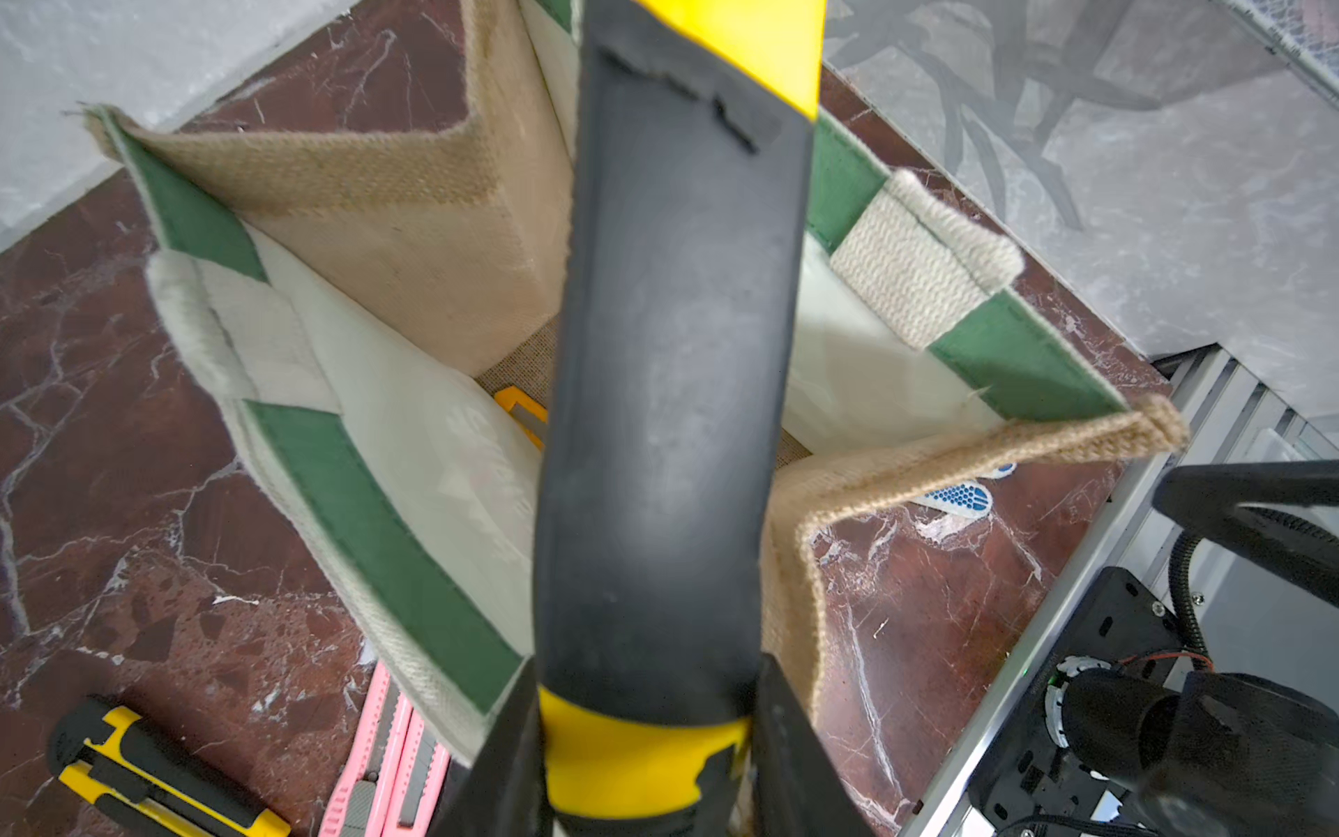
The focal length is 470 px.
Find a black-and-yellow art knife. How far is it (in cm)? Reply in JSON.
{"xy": [672, 364], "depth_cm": 5.9}
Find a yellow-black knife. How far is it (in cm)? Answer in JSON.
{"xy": [160, 774], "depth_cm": 26.8}
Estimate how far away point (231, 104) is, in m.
0.361
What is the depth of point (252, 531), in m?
0.310
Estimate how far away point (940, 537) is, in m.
0.354
